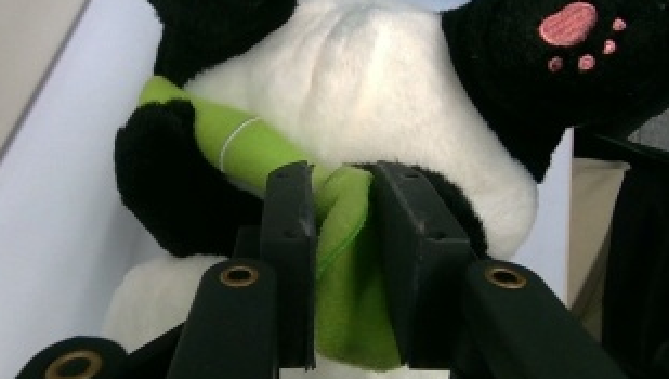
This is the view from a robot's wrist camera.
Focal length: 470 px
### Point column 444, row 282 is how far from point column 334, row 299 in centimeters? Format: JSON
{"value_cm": 2.6}

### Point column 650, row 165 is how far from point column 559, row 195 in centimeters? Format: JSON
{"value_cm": 31.0}

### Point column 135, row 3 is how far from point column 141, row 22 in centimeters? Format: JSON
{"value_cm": 1.5}

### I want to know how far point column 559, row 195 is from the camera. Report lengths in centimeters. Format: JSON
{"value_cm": 27.4}

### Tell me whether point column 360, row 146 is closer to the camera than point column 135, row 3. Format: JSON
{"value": true}

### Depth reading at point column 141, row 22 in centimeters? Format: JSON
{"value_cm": 26.9}

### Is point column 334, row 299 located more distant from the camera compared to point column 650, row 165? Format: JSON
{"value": false}

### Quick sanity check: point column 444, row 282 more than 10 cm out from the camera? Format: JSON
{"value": false}

